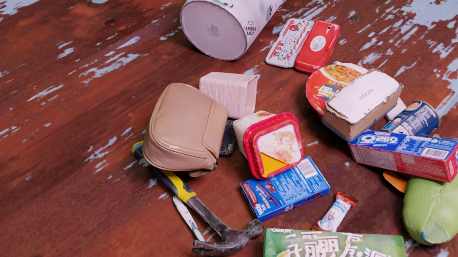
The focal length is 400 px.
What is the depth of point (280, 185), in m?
0.769
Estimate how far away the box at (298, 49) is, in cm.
106.0
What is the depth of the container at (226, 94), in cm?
88.7
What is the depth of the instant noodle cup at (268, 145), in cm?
79.6
